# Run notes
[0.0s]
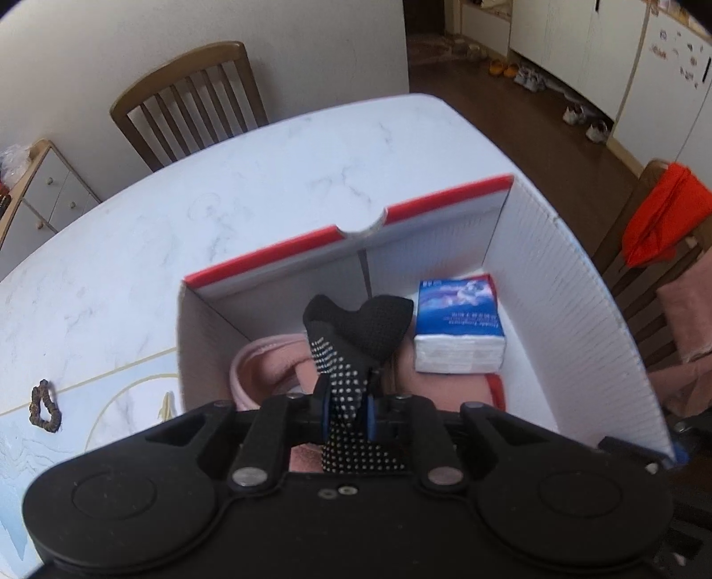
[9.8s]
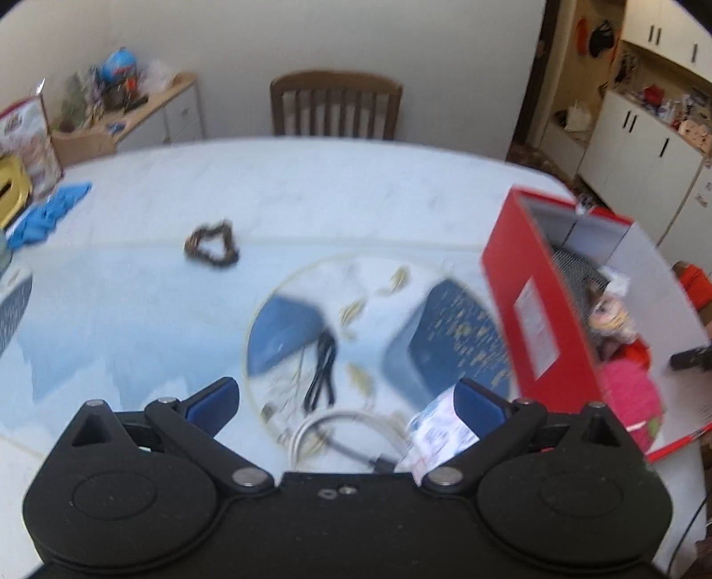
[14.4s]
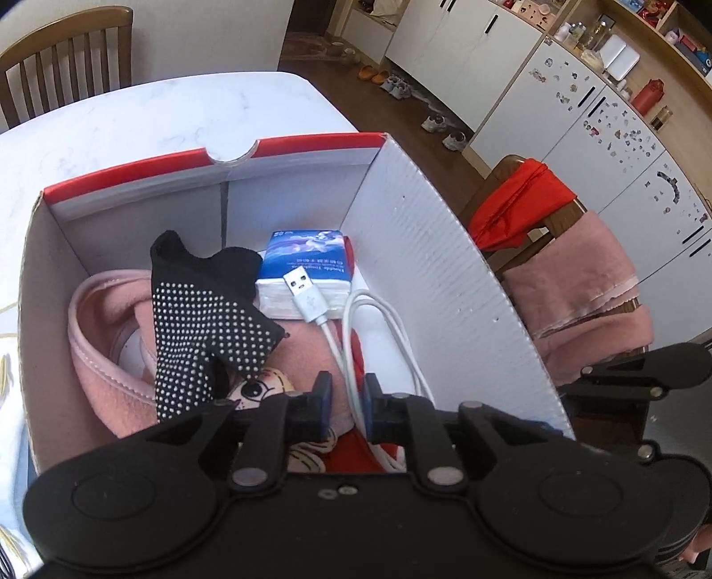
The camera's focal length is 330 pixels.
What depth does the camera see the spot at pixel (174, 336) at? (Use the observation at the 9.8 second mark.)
28.4cm

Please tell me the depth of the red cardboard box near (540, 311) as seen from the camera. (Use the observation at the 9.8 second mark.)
23.7cm

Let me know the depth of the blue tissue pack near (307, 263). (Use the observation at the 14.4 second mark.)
18.5cm

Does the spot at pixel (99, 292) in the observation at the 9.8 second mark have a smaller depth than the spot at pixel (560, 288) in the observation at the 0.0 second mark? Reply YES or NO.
NO

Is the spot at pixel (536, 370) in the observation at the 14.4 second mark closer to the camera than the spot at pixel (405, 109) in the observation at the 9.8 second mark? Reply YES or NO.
YES

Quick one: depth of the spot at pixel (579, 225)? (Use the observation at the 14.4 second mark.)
42.9cm

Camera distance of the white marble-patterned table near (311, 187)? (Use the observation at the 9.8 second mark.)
45.4cm

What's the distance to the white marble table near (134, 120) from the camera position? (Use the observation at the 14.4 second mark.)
27.1cm

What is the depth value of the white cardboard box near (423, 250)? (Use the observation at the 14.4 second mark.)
19.6cm

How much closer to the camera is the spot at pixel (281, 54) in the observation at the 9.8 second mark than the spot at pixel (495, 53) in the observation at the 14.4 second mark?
39.3cm

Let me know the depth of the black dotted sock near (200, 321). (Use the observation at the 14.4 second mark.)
14.2cm

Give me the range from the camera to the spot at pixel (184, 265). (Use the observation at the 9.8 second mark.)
34.3cm

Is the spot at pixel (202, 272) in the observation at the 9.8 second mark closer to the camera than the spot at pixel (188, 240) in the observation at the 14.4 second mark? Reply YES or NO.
NO

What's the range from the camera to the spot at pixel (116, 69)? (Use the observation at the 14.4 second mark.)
58.3cm

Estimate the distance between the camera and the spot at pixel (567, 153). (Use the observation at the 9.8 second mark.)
211.2cm

